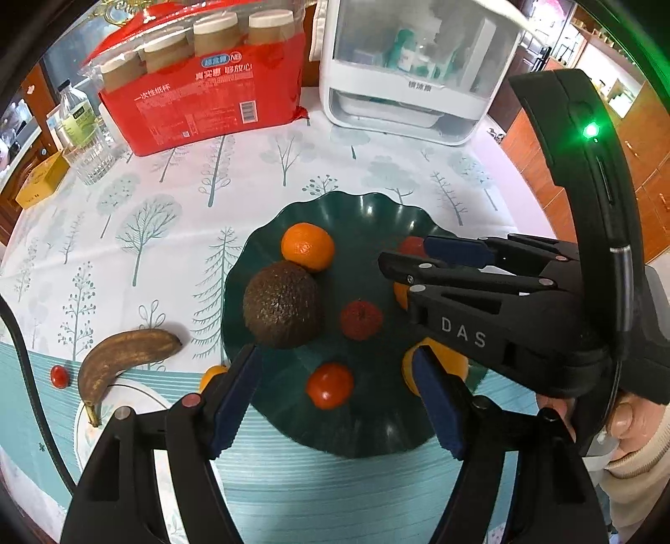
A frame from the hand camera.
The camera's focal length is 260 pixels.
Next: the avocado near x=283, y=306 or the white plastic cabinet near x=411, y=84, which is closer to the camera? avocado
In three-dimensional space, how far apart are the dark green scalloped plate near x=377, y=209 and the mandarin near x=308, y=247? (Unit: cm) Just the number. 9.5
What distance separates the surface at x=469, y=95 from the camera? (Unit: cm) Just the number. 24.6
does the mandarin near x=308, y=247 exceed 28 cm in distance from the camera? no
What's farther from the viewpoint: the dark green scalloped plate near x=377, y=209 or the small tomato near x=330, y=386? dark green scalloped plate
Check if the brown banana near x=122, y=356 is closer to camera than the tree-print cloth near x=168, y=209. yes
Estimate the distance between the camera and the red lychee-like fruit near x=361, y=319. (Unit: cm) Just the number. 19.1
